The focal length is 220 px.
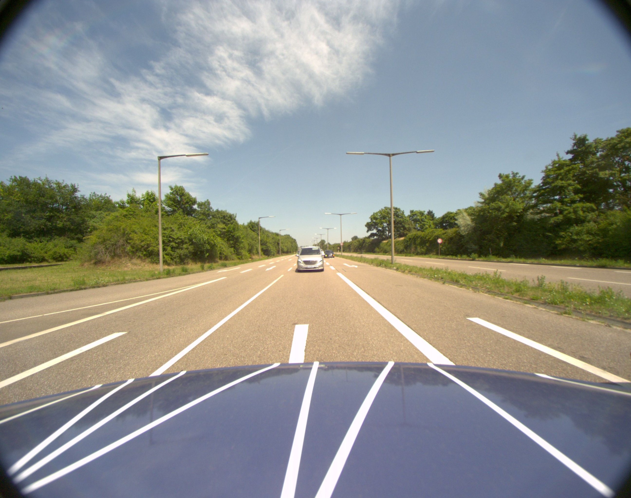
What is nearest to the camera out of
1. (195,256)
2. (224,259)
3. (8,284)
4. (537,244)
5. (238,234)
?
(8,284)

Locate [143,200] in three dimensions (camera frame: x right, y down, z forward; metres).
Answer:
(-21.79, -6.41, 27.94)

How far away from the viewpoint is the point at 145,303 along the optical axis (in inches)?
310

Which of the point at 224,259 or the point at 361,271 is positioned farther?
the point at 224,259

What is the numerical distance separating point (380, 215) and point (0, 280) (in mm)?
65930

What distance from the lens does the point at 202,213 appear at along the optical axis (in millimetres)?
29153

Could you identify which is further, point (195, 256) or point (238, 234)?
point (238, 234)

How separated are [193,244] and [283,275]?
48.2 feet

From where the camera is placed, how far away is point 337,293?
27.6 ft

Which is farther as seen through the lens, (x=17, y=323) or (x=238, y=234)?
(x=238, y=234)

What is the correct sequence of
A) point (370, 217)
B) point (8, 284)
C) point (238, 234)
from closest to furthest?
point (8, 284), point (238, 234), point (370, 217)

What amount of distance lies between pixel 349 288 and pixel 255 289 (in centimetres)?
418

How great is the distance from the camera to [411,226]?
71114 millimetres

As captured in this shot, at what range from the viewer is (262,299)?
783 centimetres

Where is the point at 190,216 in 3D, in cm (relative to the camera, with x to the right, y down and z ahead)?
(-1710, -479, 2990)

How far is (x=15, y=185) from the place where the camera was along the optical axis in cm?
3365

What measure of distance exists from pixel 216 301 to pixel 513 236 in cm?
2769

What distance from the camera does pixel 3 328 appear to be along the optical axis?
18.1ft

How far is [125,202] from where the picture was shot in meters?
26.4

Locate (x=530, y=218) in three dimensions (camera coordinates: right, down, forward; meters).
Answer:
(24.06, -3.71, 24.99)

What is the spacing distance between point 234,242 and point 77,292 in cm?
2704

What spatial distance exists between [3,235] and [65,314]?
38.3m

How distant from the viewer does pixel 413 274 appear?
12332 mm
